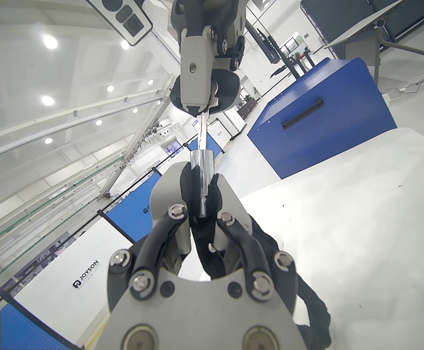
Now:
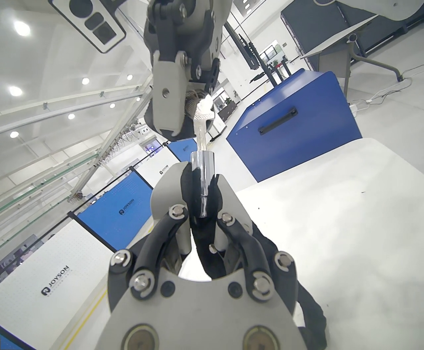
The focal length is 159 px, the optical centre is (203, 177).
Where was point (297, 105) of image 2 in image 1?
[323, 95]
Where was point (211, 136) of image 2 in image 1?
[231, 135]
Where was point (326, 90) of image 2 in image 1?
[355, 78]
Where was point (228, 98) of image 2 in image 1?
[247, 96]
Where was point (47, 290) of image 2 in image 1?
[78, 283]
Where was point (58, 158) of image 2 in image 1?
[88, 161]
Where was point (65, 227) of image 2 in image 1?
[95, 224]
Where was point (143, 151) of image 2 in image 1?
[164, 152]
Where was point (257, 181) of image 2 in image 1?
[281, 178]
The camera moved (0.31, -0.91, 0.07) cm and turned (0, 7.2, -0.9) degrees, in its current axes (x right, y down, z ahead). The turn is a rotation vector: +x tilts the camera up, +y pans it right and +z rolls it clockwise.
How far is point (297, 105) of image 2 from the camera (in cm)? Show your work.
Same point in image 1: (323, 95)
Lens distortion: too large to triangulate
Estimated depth: about 52.2 cm
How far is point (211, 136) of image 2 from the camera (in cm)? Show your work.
Same point in image 1: (231, 135)
Lens distortion: small
Corrected for the turn = (231, 135) rotated by (0, -7.2, 0.9) degrees = (211, 136)
Parallax in x = 211 - 211 = 0 px, too small to triangulate
Estimated depth: about 659.4 cm
